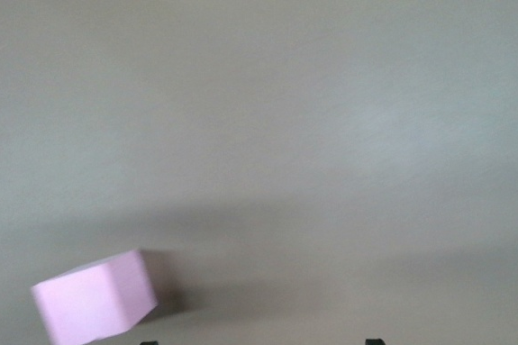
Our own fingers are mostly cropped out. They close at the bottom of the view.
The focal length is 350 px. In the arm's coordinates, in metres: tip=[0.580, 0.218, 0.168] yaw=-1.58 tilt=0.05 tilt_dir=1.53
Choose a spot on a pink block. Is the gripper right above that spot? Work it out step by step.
Pink block: at (99, 299)
Going straight down, the gripper lands at: (282, 259)
Offset right in the image ~ -0.146 m
Offset up in the image ~ -0.017 m
Image right, in the arm's axes = (cos(yaw), sin(yaw)) = (cos(-1.58), sin(-1.58)) = (-0.009, -1.000)
Image up, in the arm's axes = (-sin(yaw), cos(yaw)) = (1.000, -0.009)
Move = offset right * image right + offset up * image up = -0.146 * (-0.009, -1.000) + (-0.017) * (1.000, -0.009) = (-0.016, 0.146) m
Goal = tip + move = (0.580, 0.218) + (-0.016, 0.146) = (0.564, 0.364) m
Length of the move = sqrt((-0.016)**2 + 0.146**2) = 0.147 m
Lined up (within 0.02 m)? 0.147 >= 0.02, so no
